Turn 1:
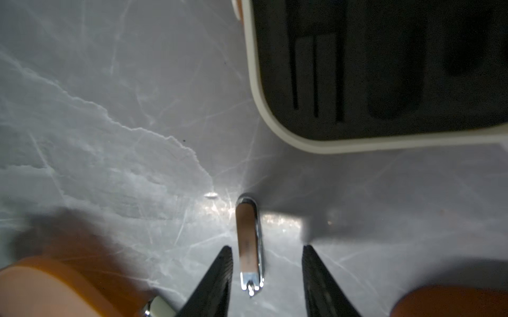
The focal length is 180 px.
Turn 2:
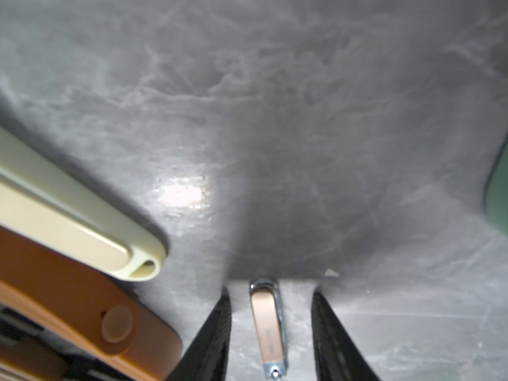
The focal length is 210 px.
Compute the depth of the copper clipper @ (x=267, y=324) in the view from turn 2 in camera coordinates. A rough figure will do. It's roughly 9 cm from the lens.
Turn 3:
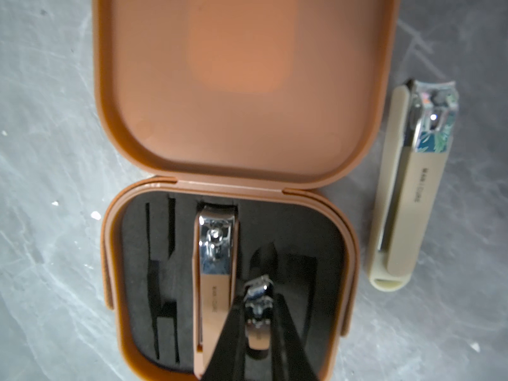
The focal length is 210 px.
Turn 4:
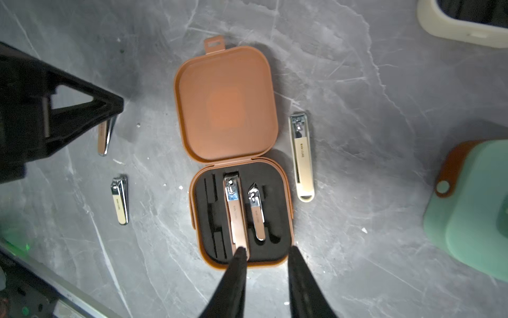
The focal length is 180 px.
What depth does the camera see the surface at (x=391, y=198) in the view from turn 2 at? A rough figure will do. 7 cm.
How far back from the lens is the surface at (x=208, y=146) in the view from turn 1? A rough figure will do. 9 cm, roughly.
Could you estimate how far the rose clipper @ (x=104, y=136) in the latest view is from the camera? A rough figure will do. That's 23 cm.
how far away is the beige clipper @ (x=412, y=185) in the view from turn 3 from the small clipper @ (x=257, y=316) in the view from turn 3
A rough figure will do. About 8 cm.
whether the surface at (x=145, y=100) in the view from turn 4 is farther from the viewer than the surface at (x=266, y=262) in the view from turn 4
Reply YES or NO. YES
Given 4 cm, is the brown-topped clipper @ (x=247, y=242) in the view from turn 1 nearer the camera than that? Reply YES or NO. NO
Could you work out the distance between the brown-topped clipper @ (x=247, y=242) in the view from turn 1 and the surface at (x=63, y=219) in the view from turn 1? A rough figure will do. 13 cm or so.
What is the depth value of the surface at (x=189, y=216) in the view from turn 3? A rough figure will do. 9 cm from the camera.
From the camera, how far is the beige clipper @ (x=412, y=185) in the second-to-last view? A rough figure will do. It's roughly 9 cm from the lens.
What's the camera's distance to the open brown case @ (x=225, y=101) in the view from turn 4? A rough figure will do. Depth: 19 cm.
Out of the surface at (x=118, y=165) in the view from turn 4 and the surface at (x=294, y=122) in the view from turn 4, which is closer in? Closer: the surface at (x=294, y=122) in the view from turn 4
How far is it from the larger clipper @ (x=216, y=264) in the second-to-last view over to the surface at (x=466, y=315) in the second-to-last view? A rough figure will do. About 13 cm apart.
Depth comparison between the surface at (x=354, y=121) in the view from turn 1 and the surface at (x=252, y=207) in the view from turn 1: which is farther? The surface at (x=252, y=207) in the view from turn 1 is further.
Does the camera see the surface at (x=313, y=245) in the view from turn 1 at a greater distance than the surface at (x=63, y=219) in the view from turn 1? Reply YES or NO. NO
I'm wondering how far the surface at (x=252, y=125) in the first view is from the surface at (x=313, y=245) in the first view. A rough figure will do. It comes to 7 cm.
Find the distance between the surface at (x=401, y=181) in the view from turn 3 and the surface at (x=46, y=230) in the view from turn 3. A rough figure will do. About 17 cm.
